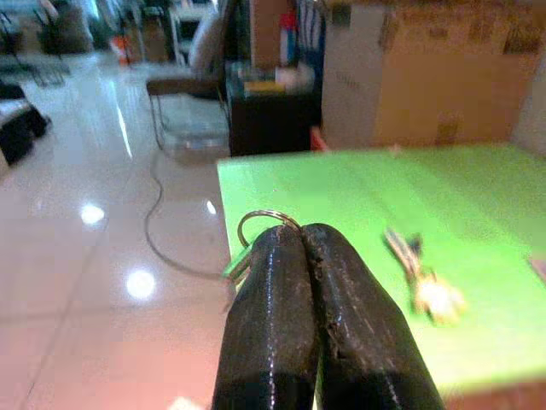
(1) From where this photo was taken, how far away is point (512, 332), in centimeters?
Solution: about 29.4 centimeters
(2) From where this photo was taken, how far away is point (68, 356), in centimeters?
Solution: about 86.3 centimeters
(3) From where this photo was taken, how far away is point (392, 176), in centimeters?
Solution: about 56.4 centimeters
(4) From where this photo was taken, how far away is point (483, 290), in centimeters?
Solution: about 33.7 centimeters
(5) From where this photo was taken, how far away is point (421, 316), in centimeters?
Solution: about 30.5 centimeters
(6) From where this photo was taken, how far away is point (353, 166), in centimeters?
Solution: about 59.3 centimeters
